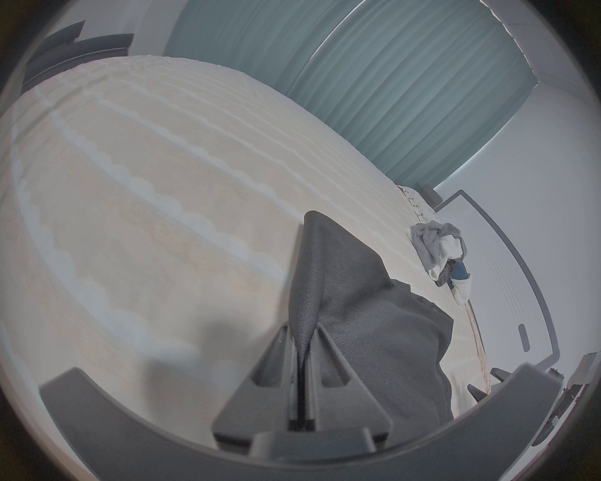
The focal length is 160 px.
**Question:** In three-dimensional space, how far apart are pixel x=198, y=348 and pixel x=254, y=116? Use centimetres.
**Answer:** 38.4

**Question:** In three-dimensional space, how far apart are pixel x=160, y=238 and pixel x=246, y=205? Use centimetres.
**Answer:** 7.6

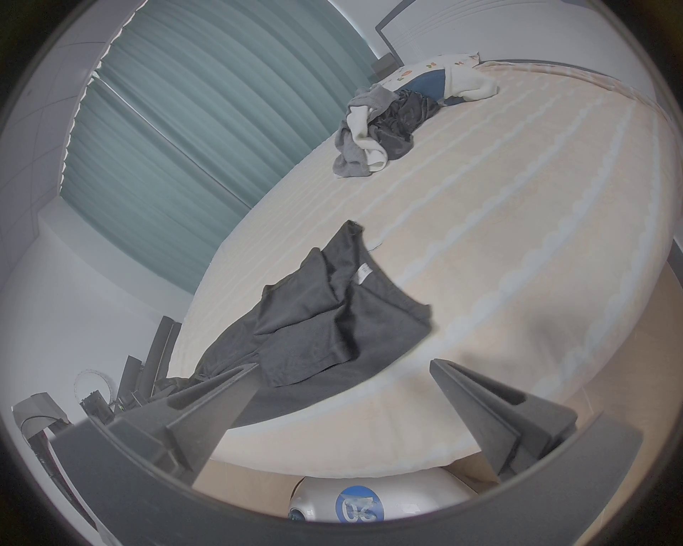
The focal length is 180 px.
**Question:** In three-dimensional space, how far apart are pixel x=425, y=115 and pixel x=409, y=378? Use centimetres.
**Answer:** 54.4

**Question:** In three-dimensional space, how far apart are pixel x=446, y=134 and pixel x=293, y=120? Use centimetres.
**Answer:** 143.3

